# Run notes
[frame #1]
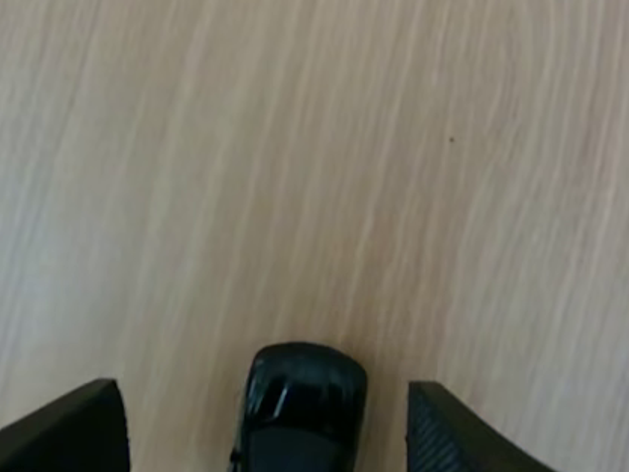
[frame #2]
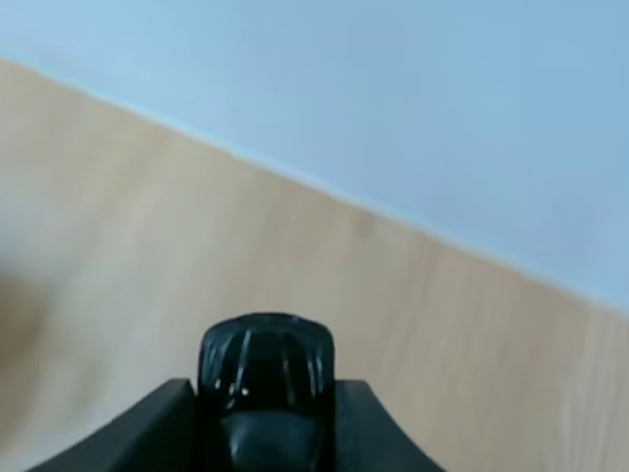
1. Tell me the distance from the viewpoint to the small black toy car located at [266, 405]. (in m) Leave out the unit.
0.106
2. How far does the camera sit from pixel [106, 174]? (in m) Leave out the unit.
0.382
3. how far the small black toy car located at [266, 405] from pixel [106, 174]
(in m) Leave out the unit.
0.311
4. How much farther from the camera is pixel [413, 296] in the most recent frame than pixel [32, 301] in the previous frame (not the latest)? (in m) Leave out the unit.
0.176
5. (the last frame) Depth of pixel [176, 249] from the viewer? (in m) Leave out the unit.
0.352
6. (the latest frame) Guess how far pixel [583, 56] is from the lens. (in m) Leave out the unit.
0.209
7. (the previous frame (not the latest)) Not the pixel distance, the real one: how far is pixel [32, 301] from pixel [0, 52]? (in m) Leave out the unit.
0.066
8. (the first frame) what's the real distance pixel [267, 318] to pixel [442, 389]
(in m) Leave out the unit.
0.049
